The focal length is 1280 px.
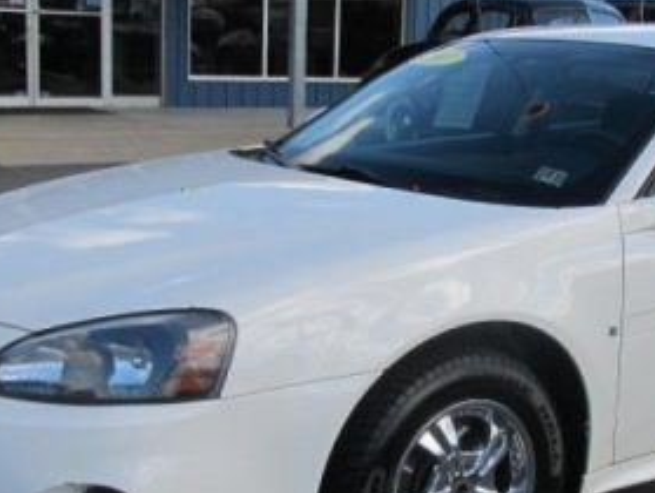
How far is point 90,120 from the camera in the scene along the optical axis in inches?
613

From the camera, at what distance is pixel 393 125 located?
4400 millimetres

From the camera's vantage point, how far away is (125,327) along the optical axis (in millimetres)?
3014

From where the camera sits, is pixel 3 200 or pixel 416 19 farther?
pixel 416 19

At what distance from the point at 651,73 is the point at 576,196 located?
65 cm

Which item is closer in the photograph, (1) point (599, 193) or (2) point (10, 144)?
(1) point (599, 193)

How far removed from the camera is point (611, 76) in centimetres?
408

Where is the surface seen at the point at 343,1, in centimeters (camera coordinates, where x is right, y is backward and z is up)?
(26, -1936, 366)

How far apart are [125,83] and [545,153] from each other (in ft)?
47.2

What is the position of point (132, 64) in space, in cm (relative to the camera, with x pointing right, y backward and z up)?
(-260, -1773, 244)

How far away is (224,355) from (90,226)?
848mm

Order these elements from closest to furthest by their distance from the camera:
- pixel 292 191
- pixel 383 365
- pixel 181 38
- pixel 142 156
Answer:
1. pixel 383 365
2. pixel 292 191
3. pixel 142 156
4. pixel 181 38

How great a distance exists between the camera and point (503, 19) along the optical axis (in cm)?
1358

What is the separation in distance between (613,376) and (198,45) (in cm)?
1515

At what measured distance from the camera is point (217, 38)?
18.3m

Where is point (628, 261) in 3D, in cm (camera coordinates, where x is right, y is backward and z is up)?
(84, -354, -4)

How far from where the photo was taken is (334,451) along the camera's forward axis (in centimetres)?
309

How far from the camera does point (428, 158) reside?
4.06m

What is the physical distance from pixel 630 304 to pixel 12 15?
1411 centimetres

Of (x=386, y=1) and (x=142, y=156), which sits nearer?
(x=142, y=156)

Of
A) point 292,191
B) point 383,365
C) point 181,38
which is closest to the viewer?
point 383,365

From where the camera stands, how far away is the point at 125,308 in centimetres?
306

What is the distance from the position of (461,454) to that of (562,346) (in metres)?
0.41
